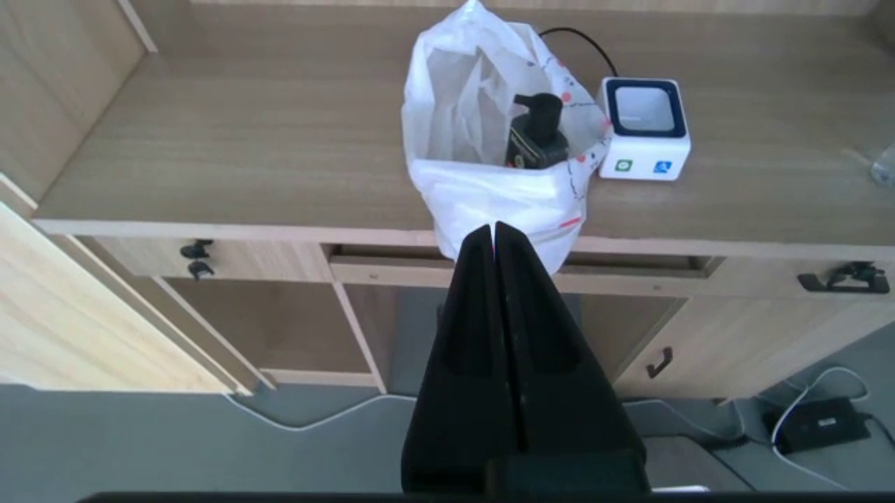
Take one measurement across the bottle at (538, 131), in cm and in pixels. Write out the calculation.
True size ≈ 5.2 cm
Endpoints: (509, 131), (560, 131)
Size in pixels = 560 - 509 = 51 px
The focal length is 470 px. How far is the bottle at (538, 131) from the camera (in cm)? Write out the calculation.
Distance from the camera = focal length × true size / size in pixels = 470 × 5.2 / 51 = 47.9 cm
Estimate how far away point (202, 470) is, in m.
1.082
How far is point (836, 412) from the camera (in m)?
1.089
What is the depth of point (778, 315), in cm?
70.7
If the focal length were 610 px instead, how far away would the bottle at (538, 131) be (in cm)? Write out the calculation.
Distance from the camera = focal length × true size / size in pixels = 610 × 5.2 / 51 = 62.2 cm
